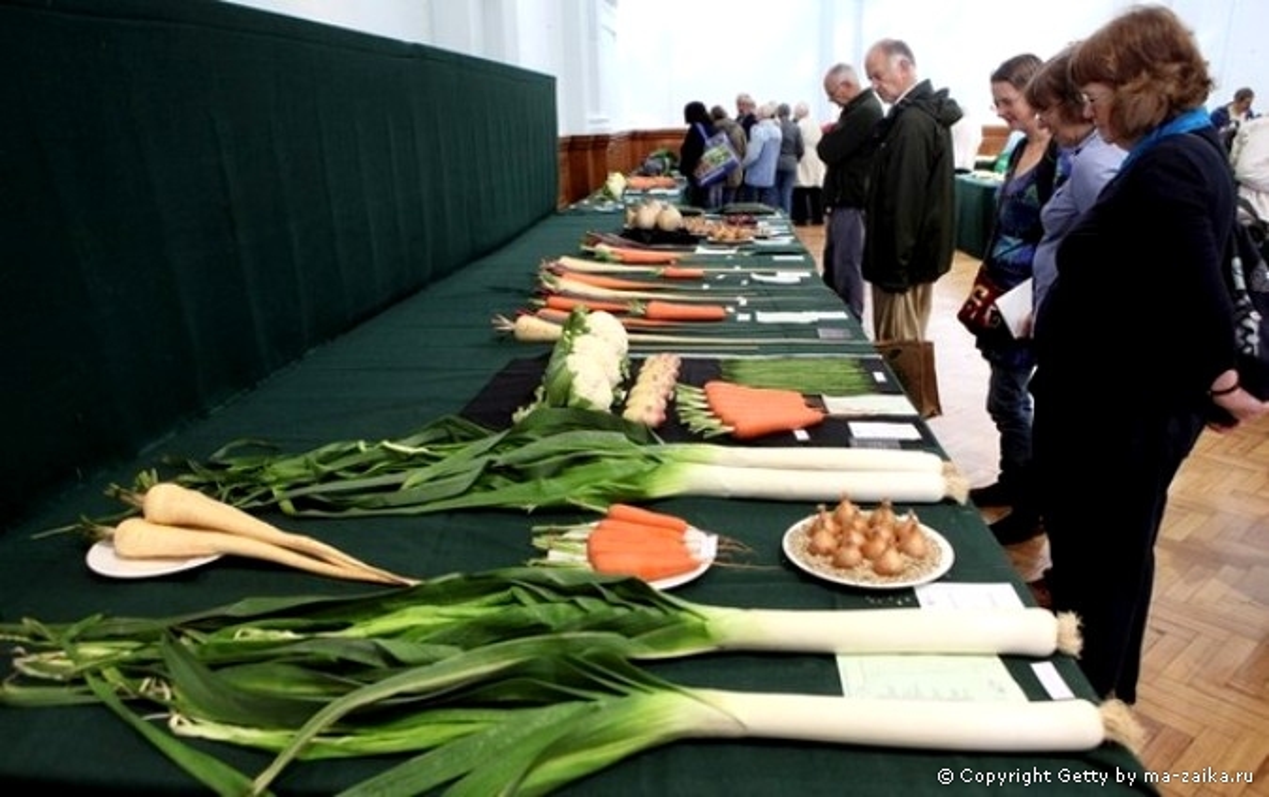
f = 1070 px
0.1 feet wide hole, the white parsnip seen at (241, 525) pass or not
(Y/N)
N.
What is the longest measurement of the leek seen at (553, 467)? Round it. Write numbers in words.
Four feet.
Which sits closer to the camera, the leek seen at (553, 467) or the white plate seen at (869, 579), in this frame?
The white plate.
